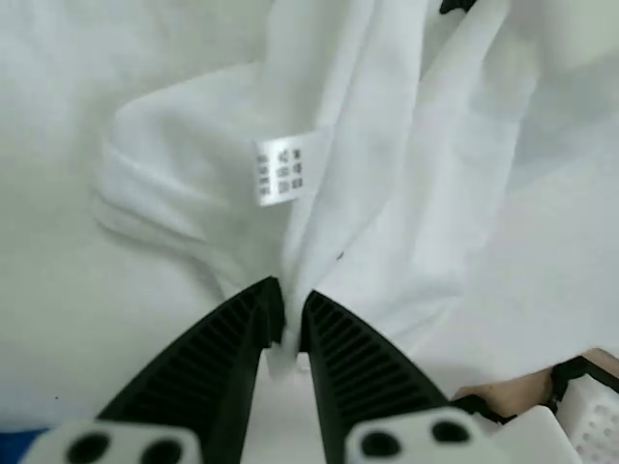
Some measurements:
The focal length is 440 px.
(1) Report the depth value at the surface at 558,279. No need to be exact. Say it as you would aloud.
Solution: Nineteen centimetres.
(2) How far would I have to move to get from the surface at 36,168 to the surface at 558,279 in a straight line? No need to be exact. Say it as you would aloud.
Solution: Twenty-two centimetres.
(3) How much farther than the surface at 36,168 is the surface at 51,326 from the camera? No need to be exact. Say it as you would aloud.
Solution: Three centimetres.
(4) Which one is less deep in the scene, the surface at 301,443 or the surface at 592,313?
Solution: The surface at 592,313.
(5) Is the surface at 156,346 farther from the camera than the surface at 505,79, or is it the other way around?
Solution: The surface at 156,346.
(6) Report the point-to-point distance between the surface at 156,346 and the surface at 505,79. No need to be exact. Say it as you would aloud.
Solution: Eighteen centimetres.
